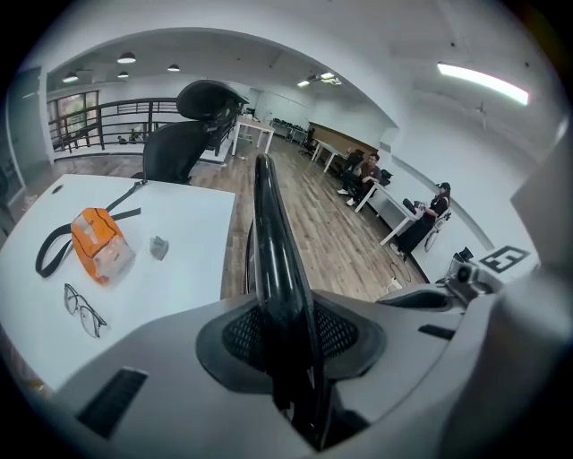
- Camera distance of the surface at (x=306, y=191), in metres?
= 2.56
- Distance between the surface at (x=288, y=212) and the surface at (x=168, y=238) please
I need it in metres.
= 1.64
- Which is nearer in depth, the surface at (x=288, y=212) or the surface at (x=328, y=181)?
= surface at (x=288, y=212)
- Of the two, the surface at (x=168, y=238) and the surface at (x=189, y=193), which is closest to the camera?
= surface at (x=168, y=238)
